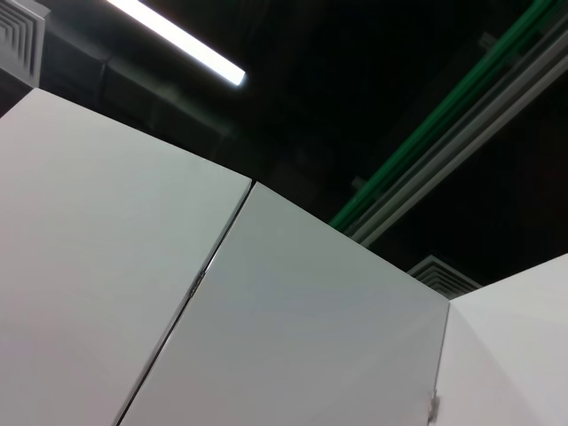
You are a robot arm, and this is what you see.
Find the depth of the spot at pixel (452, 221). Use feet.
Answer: Around 9.3 ft
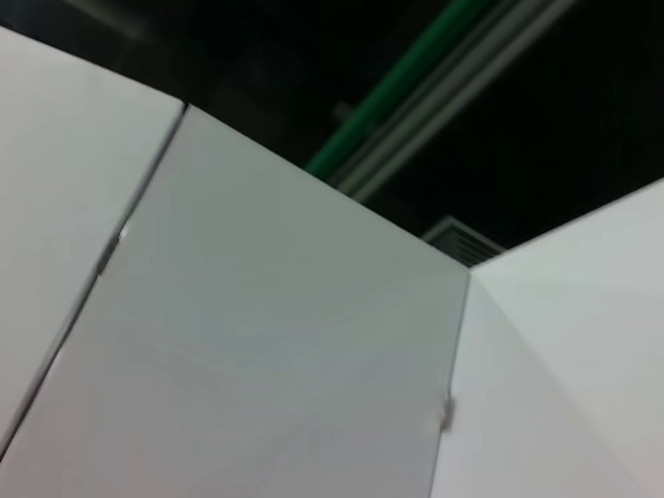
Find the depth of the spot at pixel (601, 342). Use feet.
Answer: Around 2.6 ft
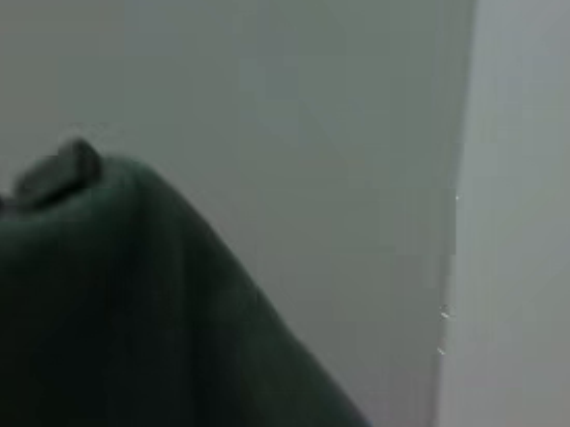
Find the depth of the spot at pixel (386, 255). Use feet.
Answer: Around 2.7 ft
